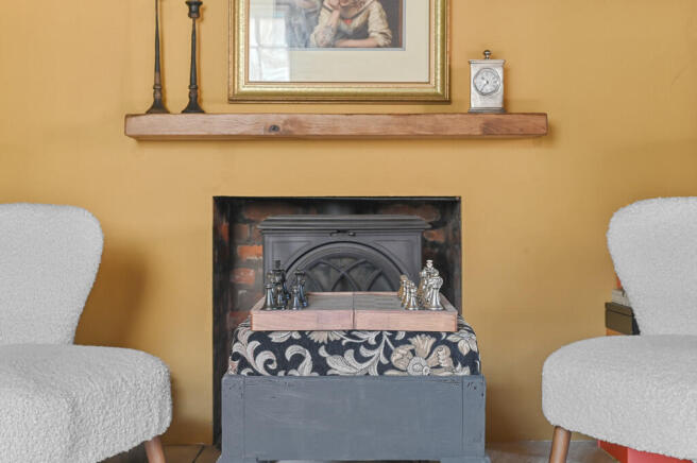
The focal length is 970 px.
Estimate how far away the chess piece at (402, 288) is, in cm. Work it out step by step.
Edges: (404, 274), (401, 300)
Physical size ≈ 7.5 cm
Apparent size = √((404 - 401)² + (300 - 274)²) = 26 px
Depth = focal length · physical size / apparent size = 970 · 7.5 / 26 = 279.8 cm
